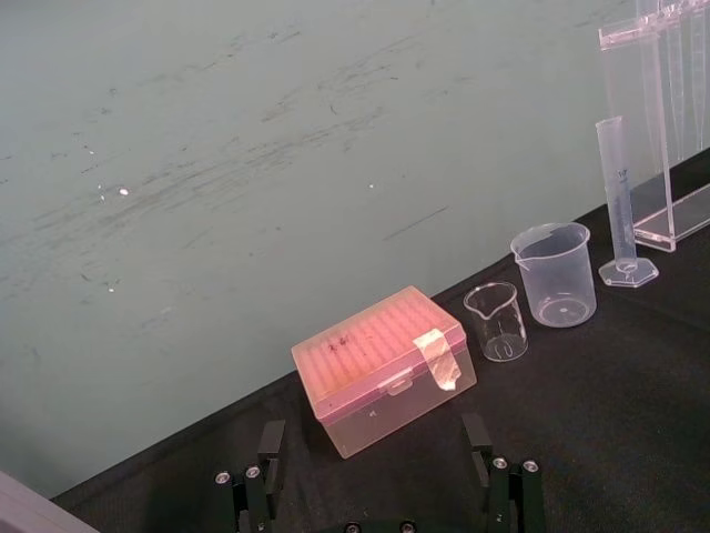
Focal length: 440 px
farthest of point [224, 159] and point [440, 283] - Point [440, 283].
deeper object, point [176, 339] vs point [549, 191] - Point [549, 191].
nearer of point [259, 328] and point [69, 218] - Point [69, 218].
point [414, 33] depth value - 0.612 metres.
